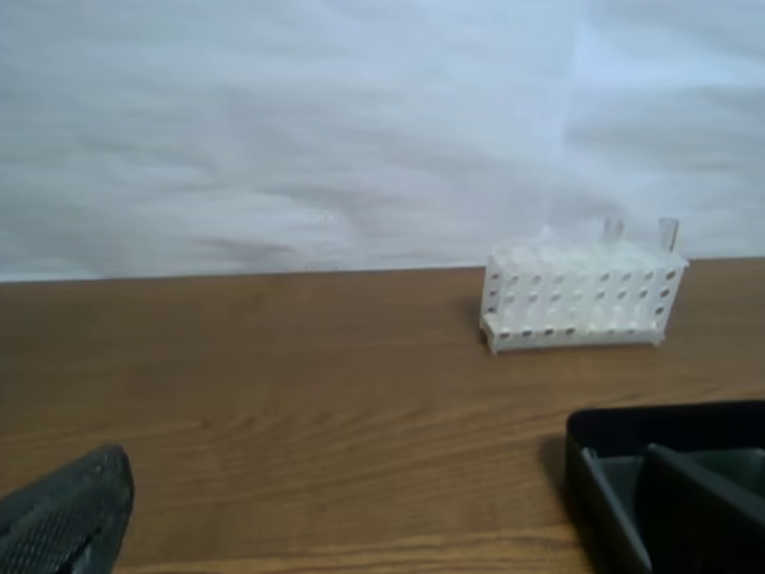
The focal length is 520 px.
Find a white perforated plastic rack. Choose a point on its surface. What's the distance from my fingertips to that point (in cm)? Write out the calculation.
Where the fingertips would meet: pixel (382, 479), depth ≈ 9.7 cm
White perforated plastic rack: pixel (569, 294), depth ≈ 48.8 cm
Forward = object depth - fingertip depth = 48.8 - 9.7 = 39.1 cm
Right of the fingertips ≈ 17.8 cm
Down from the fingertips ≈ -3.0 cm
Distance = √(forward² + right² + down²) = √(39.1² + 17.8² + (-3.0)²) = 43.1 cm
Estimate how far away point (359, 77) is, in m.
0.548
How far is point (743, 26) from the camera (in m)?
0.562
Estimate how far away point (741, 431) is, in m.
0.382
